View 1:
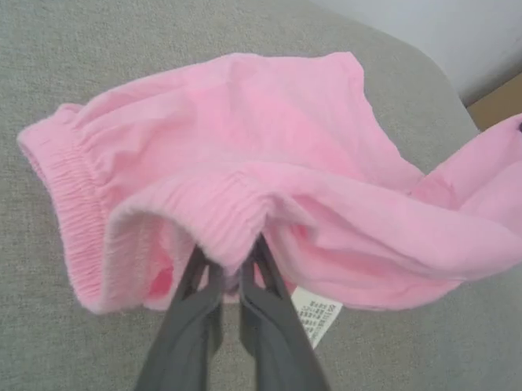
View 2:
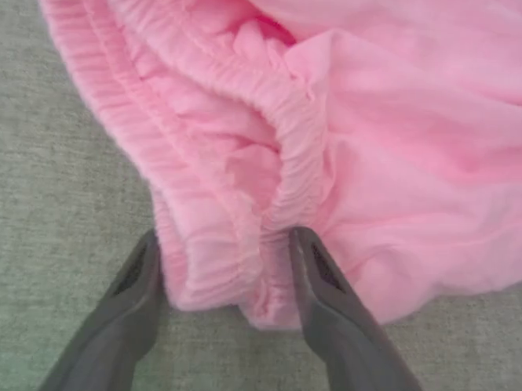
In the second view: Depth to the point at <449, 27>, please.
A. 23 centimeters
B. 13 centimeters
B.
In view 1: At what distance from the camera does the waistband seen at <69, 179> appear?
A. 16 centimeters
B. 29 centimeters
A.
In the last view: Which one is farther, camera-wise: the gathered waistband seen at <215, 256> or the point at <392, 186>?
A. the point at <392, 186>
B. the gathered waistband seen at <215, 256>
A.
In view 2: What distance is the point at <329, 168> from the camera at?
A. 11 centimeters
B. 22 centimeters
A.
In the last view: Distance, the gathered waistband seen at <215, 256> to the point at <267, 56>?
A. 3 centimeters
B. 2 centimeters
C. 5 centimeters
C.
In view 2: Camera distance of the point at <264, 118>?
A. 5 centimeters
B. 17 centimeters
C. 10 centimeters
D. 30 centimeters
C.
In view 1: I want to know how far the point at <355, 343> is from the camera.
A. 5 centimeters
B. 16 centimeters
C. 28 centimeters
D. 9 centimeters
C.
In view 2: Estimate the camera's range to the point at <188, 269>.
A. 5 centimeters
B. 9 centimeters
B.
